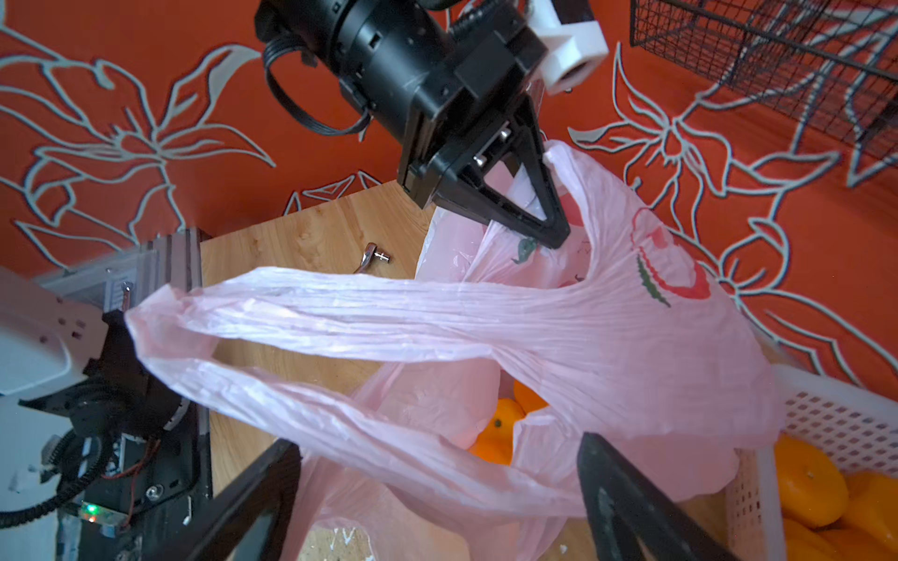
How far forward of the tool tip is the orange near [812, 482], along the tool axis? 12.0 centimeters
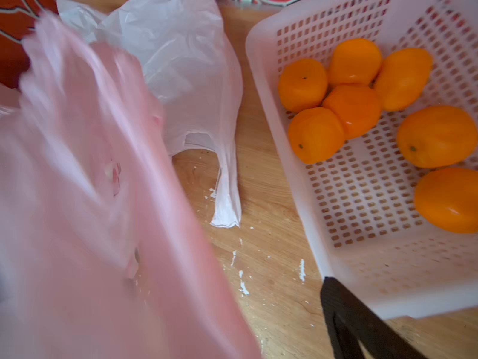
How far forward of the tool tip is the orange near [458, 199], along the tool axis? 13.7 centimeters
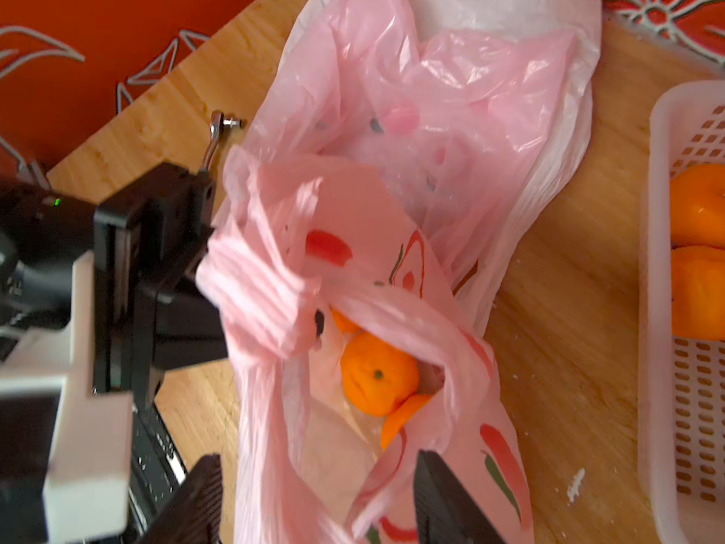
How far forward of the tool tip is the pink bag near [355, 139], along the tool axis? 43.9 centimeters
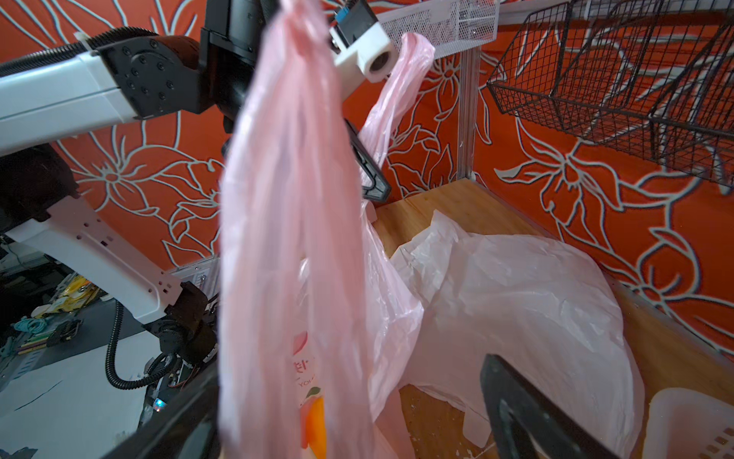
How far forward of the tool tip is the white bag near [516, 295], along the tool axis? 28.2 centimeters
